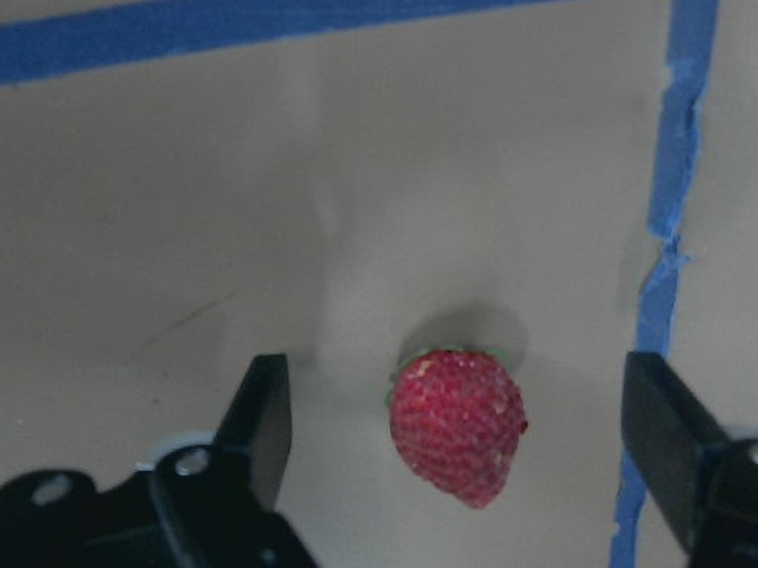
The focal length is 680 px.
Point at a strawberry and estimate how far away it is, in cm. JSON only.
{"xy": [458, 422], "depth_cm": 14.3}
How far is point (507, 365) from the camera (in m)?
0.17
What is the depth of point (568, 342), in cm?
16.9
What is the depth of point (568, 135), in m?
0.14
